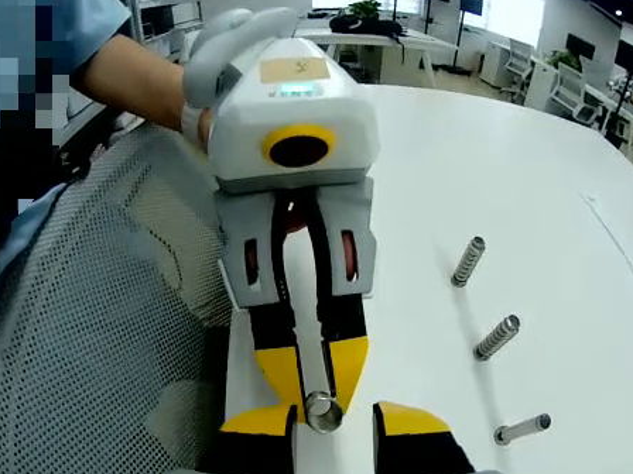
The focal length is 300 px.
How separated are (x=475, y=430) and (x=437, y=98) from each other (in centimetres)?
73.7

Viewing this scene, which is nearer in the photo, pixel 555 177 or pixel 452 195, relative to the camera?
pixel 452 195

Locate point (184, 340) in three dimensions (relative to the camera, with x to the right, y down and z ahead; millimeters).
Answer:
(-128, 96, 252)

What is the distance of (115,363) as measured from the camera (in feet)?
0.572

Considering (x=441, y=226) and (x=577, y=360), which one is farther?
(x=441, y=226)

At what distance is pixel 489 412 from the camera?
179mm

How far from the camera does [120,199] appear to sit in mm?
222

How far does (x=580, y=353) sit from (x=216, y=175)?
0.353 m

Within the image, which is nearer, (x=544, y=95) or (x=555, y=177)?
(x=555, y=177)

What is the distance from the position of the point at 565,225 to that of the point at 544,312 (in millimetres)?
193

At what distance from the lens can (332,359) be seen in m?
0.142

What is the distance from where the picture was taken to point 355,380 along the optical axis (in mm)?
141

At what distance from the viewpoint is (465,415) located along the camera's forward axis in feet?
0.594

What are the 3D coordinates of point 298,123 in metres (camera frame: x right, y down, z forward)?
(-0.006, -0.039, 0.098)

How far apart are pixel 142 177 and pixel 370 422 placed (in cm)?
28.9

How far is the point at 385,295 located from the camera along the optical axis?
0.874 ft

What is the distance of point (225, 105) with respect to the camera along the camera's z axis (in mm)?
95

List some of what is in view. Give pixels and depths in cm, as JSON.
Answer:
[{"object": "bare pin", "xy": [522, 429], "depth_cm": 13.7}]
